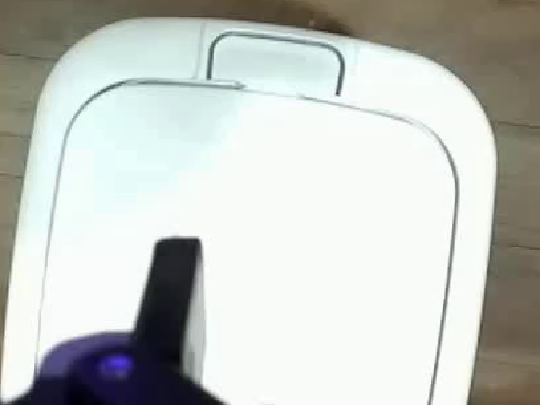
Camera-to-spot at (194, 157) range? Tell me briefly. 628 mm, roughly.
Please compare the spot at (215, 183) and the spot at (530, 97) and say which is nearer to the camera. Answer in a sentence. The nearer one is the spot at (215, 183).
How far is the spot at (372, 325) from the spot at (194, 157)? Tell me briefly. Around 159 mm.
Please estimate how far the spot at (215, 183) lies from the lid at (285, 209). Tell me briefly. Around 48 mm, point to point.
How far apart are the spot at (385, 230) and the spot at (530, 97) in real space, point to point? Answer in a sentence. It's about 599 mm.
